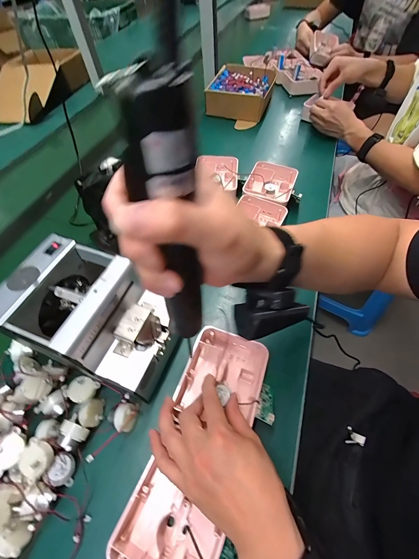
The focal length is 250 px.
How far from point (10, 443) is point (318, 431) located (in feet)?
1.341

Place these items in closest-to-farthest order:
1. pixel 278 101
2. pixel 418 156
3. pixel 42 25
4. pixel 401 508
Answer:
1. pixel 401 508
2. pixel 418 156
3. pixel 278 101
4. pixel 42 25

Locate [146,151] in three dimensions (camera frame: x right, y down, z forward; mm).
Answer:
(-30, -61, 121)

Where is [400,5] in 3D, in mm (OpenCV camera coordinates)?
(705, -1013, 940)

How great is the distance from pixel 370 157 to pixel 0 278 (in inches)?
38.62

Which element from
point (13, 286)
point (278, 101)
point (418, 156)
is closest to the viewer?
point (13, 286)

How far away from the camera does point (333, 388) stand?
1.314 feet

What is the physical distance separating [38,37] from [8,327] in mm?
2048

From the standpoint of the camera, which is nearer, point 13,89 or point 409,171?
point 409,171

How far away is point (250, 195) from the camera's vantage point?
520 mm

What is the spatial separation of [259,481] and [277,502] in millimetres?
21

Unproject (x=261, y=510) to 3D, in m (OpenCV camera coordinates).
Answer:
(0.045, 0.198, 0.219)

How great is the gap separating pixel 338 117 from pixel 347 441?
0.728 m

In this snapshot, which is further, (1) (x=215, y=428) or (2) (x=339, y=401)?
(2) (x=339, y=401)

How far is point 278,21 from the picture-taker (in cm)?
184.8

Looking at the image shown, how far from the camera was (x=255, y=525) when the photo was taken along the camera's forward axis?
0.706 ft

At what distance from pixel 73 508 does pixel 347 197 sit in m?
0.941

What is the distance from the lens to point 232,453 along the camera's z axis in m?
0.237

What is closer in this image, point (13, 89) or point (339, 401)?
point (339, 401)

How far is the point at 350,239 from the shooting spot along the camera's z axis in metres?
0.290

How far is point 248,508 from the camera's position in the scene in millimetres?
219

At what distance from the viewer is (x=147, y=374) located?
31.0 cm

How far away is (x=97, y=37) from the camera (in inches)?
58.93
